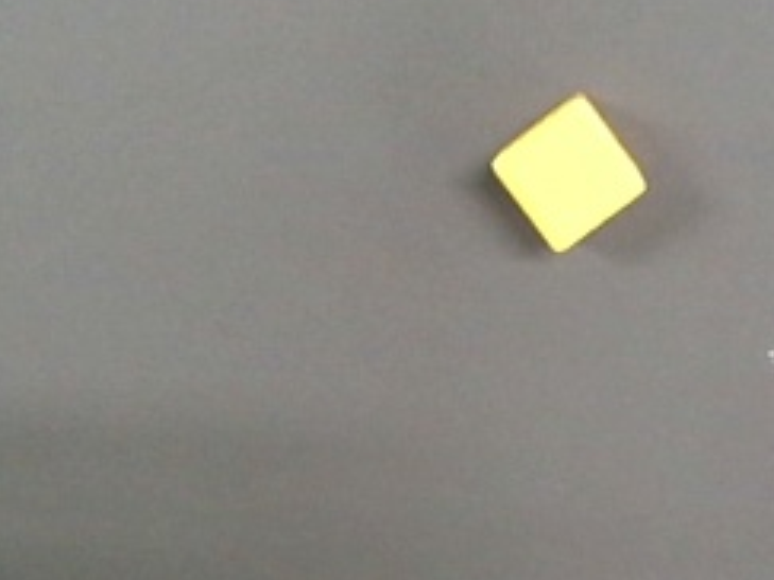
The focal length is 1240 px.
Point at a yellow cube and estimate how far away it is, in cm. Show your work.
Location: (568, 170)
Edges: (535, 128), (604, 220)
Span in the image = sqrt((604 - 535)**2 + (220 - 128)**2) = 115 px
True span ~ 5.0 cm
Distance = focal length * true span / span in the image = 1240 * 5.0 / 115 = 53.9 cm
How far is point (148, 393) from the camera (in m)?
0.620
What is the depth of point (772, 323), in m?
0.602
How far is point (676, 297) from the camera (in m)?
0.601
